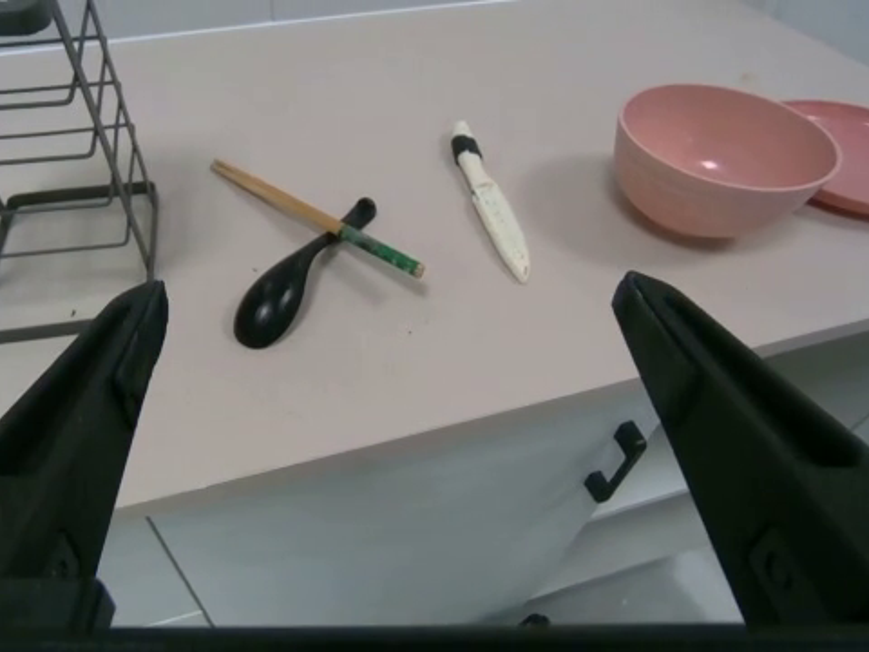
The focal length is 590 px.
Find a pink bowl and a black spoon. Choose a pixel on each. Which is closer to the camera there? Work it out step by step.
Pink bowl: at (726, 160), depth ≈ 47.6 cm
Black spoon: at (268, 308), depth ≈ 36.7 cm
Depths: 36.7 < 47.6
Answer: black spoon
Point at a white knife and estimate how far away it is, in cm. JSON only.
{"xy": [493, 209], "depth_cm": 45.8}
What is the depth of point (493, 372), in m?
0.358
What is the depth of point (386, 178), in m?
0.499
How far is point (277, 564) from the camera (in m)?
0.444
